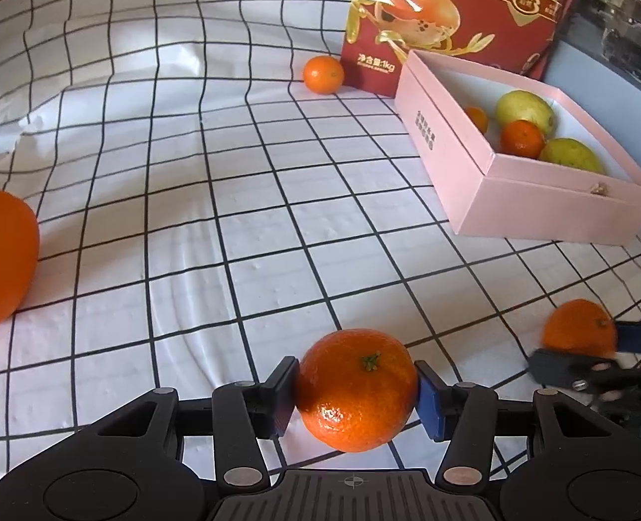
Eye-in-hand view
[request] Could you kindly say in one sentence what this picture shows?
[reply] A robotic gripper is grasping an orange fruit over a checked cloth, with other fruits and a pink box nearby.
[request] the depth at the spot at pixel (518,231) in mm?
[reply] 245mm.
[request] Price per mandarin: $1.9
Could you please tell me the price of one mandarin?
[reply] $1.9
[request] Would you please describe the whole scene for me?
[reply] A black gripper holds an orange citrus fruit above a white cloth with dark grid lines. More orange fruits are around it, and a pink box at the upper right holds orange and yellow-green fruits. Behind the box is a red package with gold decoration.
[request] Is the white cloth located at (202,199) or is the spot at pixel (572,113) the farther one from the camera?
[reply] The spot at pixel (572,113).
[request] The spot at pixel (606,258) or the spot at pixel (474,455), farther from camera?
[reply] The spot at pixel (606,258).
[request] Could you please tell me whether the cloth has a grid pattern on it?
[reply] Yes, it does.
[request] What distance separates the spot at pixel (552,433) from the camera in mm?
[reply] 63mm.
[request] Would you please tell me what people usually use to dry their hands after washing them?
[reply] A towel.
